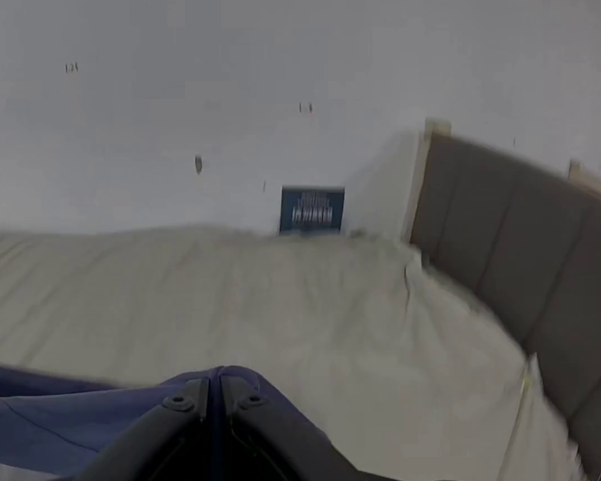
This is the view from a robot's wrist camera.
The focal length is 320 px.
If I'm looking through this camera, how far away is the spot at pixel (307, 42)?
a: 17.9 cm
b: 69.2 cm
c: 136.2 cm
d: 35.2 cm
b
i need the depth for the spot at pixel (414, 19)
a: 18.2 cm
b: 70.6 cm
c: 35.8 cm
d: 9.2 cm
b
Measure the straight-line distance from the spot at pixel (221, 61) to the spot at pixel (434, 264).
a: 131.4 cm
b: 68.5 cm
b
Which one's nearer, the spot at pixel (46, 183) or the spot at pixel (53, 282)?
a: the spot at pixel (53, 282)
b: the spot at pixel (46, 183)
a
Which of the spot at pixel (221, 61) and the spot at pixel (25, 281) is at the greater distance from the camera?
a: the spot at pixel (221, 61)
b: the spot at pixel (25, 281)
a
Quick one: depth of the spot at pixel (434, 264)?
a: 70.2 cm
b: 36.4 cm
a
